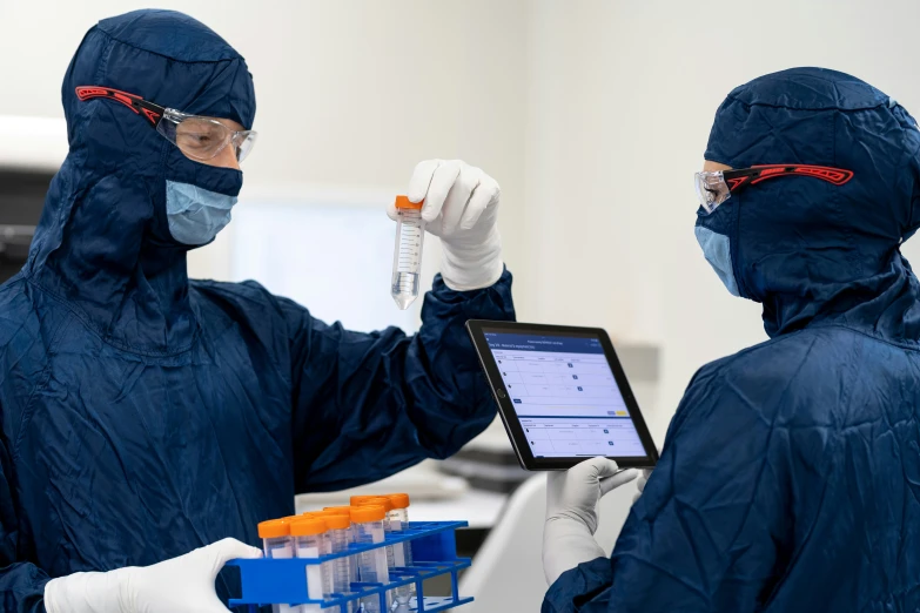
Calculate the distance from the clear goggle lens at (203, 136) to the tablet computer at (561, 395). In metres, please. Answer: Approximately 0.5m.
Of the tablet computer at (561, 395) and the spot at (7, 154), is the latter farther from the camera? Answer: Yes
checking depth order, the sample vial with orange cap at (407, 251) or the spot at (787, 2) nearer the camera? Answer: It looks like the sample vial with orange cap at (407, 251) is nearer.
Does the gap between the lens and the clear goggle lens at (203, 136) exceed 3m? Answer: No
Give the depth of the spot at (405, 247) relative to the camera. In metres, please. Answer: Roughly 1.7m.
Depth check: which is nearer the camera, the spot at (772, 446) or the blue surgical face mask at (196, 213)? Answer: The spot at (772, 446) is closer to the camera.
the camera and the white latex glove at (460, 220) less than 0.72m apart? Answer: No
